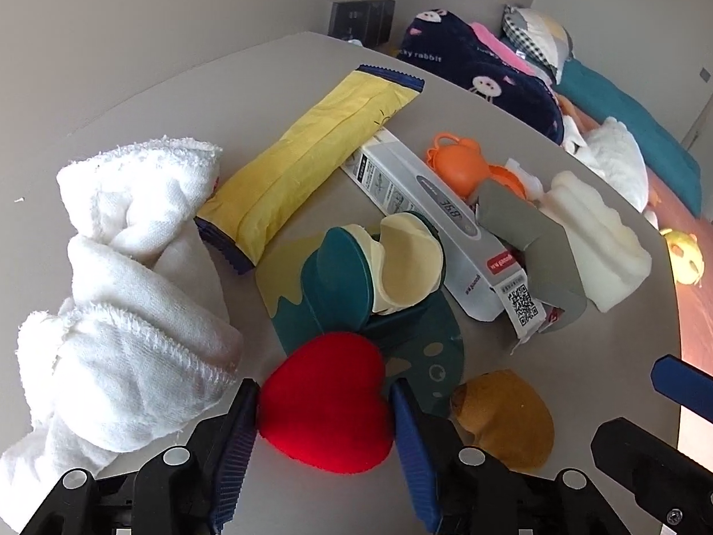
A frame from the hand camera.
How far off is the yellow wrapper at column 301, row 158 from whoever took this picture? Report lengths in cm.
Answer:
Depth: 15.3cm.
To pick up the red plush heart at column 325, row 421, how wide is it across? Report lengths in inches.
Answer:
Maybe 1.6in.
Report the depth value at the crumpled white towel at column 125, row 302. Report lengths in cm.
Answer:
Close to 8.4cm.
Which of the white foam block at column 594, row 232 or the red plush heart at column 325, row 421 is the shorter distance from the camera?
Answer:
Going with the red plush heart.
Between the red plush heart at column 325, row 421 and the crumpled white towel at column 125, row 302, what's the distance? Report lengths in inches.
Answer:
I'd say 2.6in.
